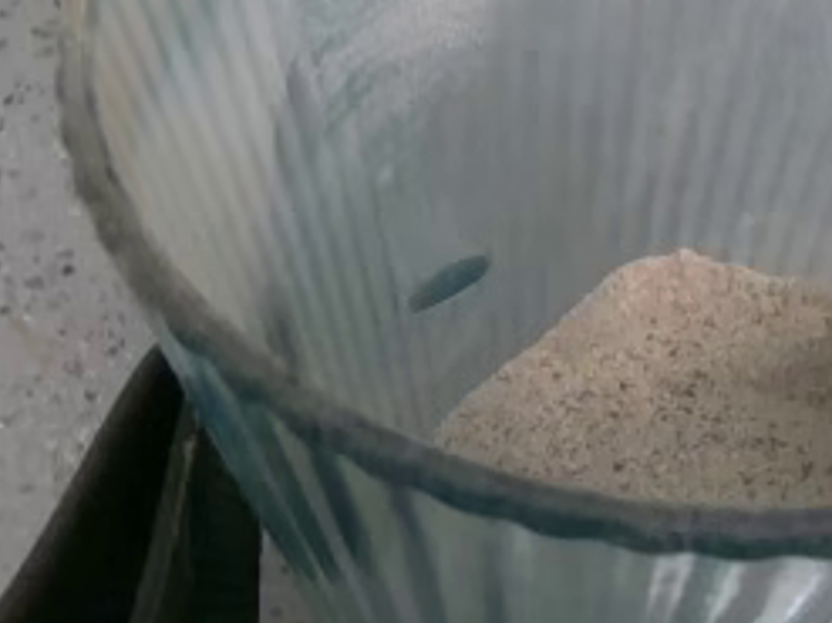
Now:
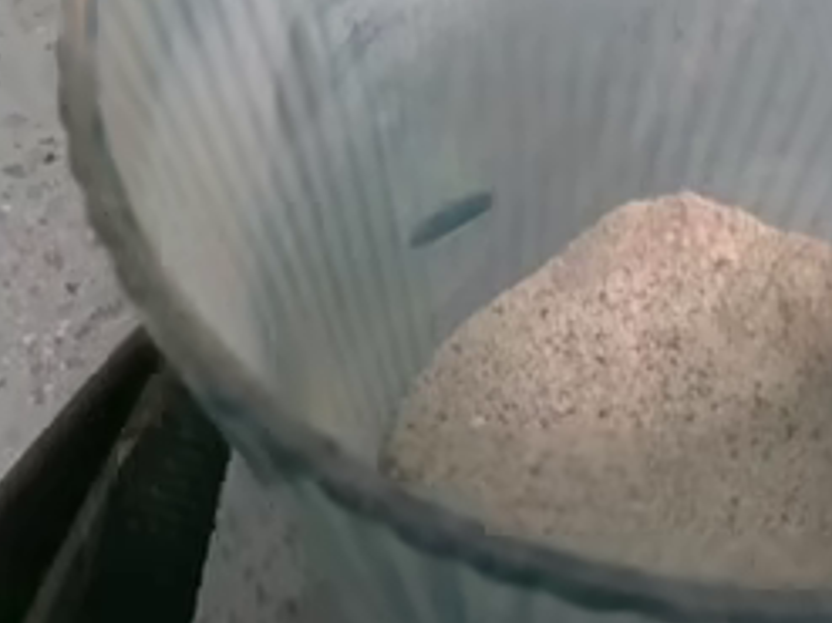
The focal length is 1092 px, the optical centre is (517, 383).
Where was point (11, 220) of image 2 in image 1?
[33, 331]
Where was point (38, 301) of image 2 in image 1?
[60, 409]
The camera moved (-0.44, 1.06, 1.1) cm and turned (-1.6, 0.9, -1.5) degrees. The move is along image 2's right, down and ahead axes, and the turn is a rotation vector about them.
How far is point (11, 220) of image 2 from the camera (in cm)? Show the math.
Same point in image 1: (33, 331)
Lens distortion: small
Without the rotation = (33, 331) rotated by (1.6, -0.9, 1.5) degrees = (13, 287)
Shift in y = 287 - 220 = 67 px
Pixels from centre = 287 - 383 = -96 px
Depth = (focal length · move down - pixels from centre · move ahead) / shift = (1092 · 1.06 - (-96) · 1.1) / 67 = (1157.52 - (-105.6)) / 67 = 1263.12 / 67 = 18.9 cm
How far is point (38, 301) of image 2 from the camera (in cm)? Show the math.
Same point in image 1: (60, 409)
Lens distortion: small
Without the rotation = (60, 409) rotated by (1.6, -0.9, 1.5) degrees = (40, 366)
Shift in y = 366 - 301 = 65 px
Pixels from centre = 366 - 383 = -17 px
Depth = (focal length · move down - pixels from centre · move ahead) / shift = (1092 · 1.06 - (-17) · 1.1) / 65 = (1157.52 - (-18.7)) / 65 = 1176.22 / 65 = 18.1 cm
